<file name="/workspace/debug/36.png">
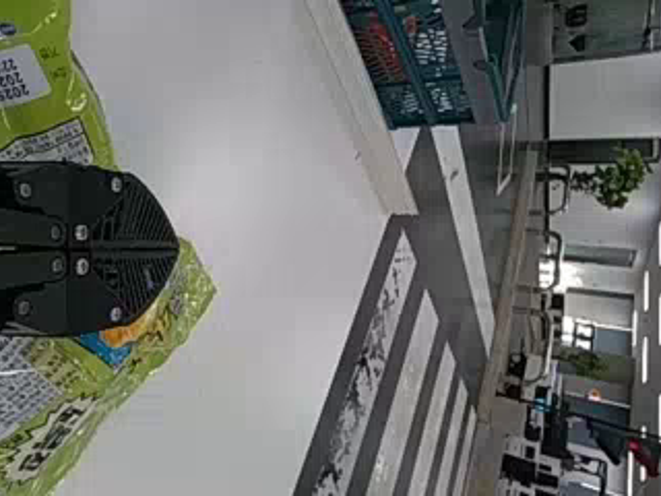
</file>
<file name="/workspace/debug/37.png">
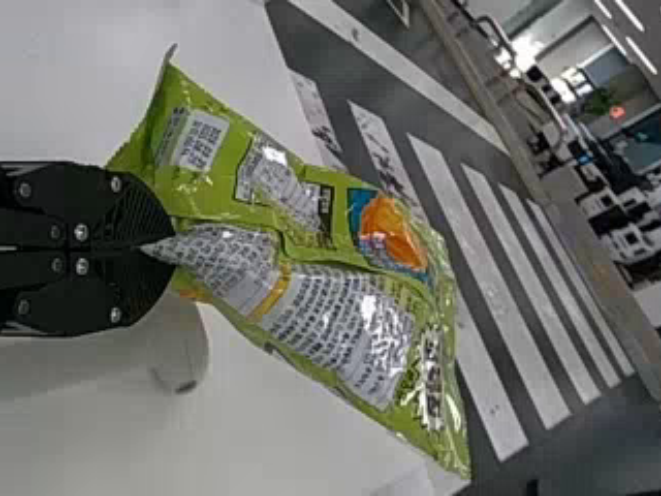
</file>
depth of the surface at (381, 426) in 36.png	2.88 meters
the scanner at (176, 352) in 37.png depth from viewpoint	0.35 meters
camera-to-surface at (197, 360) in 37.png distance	0.36 meters
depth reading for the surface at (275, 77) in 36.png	0.41 meters
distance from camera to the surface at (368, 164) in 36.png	0.59 meters
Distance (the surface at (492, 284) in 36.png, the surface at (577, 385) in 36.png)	8.86 meters
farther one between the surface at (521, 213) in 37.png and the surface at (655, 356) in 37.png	the surface at (655, 356) in 37.png
